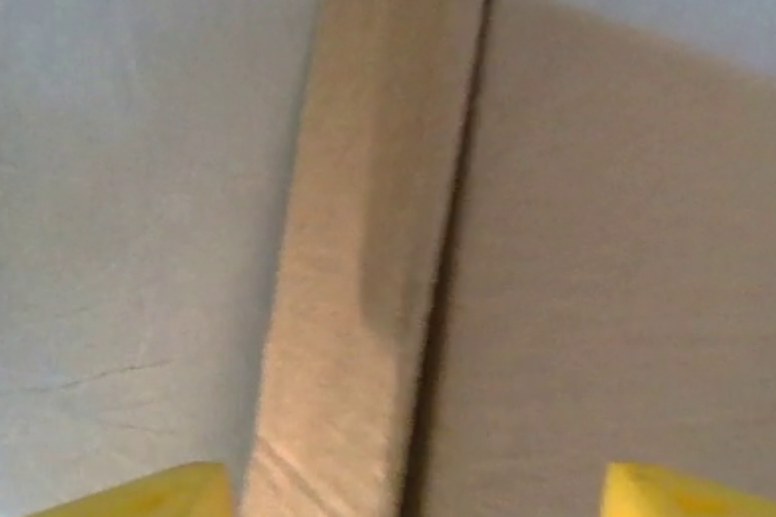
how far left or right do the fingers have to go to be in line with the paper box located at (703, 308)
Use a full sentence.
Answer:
The sideways correction needed to align the end effector with the paper box located at (703, 308) is 5.4 centimeters right.
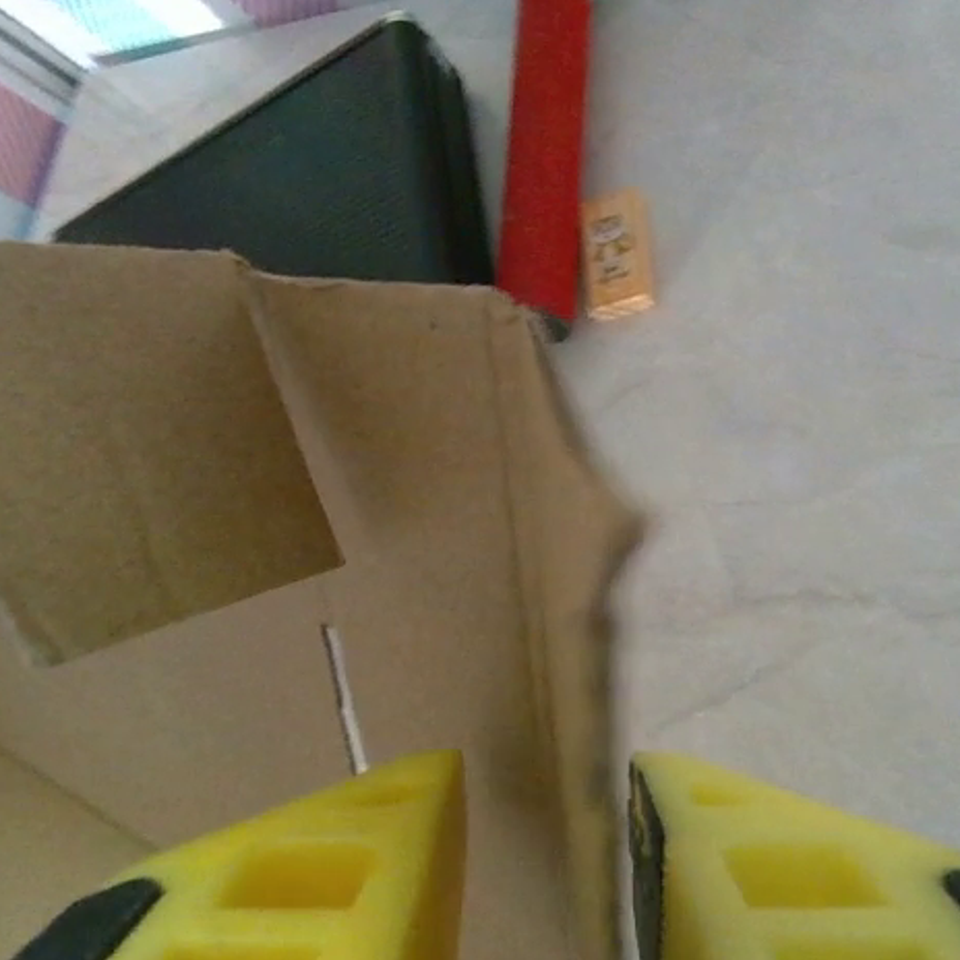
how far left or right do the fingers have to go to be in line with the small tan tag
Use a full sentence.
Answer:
The sideways correction needed to align the end effector with the small tan tag is 3.5 centimeters right.
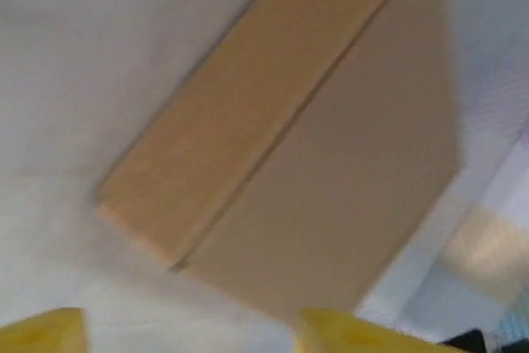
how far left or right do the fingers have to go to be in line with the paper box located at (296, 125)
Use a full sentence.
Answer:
The sideways correction needed to align the end effector with the paper box is 3.4 centimeters right.
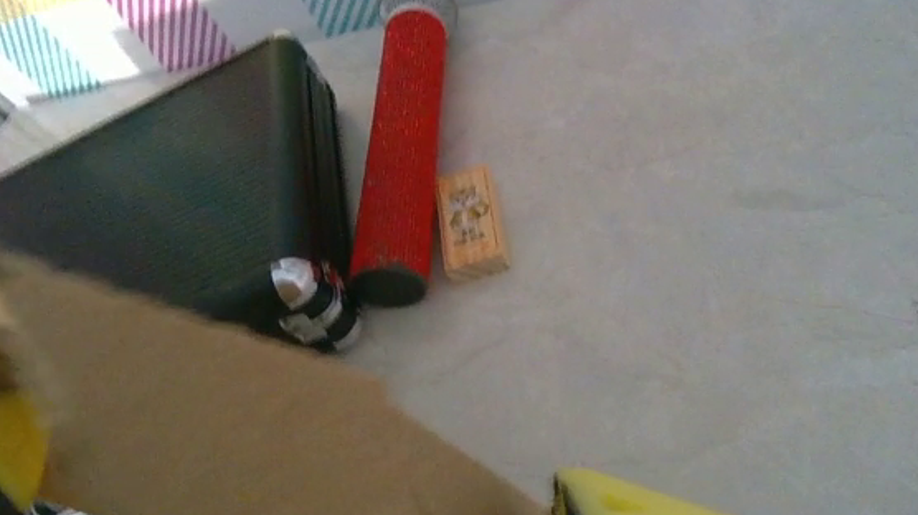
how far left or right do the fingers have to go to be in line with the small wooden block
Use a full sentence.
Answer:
The sideways correction needed to align the end effector with the small wooden block is 1.2 centimeters right.
